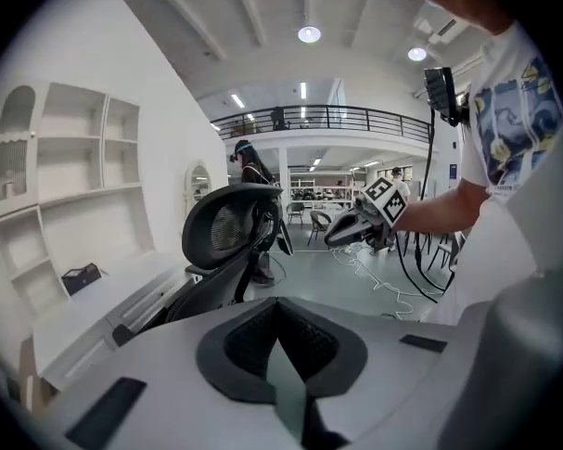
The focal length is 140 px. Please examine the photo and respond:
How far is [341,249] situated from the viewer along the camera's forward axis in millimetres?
2362

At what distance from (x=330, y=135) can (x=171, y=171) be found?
3.93 metres

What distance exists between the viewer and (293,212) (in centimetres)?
396.8

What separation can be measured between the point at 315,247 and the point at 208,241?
2.42 metres

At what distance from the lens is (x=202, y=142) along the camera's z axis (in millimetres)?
1654

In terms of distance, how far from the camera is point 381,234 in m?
0.27

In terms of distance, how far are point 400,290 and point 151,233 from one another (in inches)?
96.44

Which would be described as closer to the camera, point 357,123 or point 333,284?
point 333,284

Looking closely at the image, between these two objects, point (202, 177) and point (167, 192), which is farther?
point (202, 177)

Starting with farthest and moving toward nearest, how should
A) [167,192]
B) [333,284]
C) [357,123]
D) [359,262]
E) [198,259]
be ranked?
[357,123] → [359,262] → [333,284] → [167,192] → [198,259]

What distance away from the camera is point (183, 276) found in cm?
72.3

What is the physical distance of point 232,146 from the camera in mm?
4064

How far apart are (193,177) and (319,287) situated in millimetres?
2012

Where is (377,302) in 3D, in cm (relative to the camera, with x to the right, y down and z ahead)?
(94.3, 76.0, 111.2)

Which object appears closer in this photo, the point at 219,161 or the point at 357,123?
the point at 219,161

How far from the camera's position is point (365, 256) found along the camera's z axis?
6.702ft

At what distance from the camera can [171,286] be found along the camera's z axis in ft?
1.98

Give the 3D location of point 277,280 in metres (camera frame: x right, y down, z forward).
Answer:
(-0.044, 0.680, 1.629)

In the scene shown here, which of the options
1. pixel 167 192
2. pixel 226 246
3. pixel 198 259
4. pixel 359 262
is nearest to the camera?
pixel 198 259

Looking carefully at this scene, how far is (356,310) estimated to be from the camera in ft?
3.53

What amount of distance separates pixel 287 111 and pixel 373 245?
4.93 m

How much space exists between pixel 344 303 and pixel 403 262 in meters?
1.41

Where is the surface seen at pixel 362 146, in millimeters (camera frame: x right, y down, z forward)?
(2325, -2283, 3431)
